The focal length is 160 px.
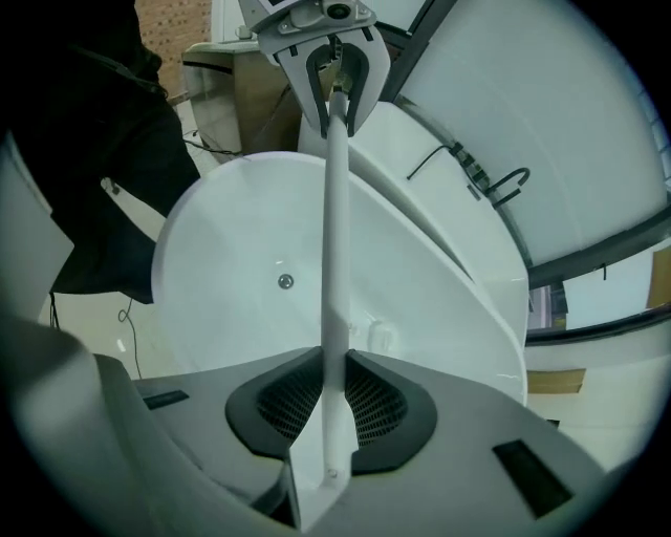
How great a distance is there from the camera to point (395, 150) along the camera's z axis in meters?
0.733

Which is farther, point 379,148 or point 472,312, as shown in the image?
point 379,148

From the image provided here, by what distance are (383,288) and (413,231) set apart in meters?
0.314

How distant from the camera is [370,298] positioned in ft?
2.508

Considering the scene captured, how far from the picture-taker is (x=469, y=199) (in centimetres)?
75.5

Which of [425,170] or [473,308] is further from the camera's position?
[425,170]

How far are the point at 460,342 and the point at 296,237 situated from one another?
852 mm

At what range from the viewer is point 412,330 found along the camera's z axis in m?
0.702

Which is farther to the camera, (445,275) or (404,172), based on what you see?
(404,172)

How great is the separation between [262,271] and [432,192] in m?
0.985

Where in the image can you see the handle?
(336, 262)

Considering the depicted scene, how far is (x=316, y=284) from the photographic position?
0.830m

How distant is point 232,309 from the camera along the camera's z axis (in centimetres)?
67.5

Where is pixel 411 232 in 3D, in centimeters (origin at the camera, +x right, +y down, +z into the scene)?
(23.1, -11.0, 43.8)

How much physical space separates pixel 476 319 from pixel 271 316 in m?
0.886

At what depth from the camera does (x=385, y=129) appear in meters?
0.769

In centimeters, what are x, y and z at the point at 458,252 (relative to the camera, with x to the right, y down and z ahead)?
(37.8, -5.2, 40.5)

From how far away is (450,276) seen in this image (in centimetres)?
43.1
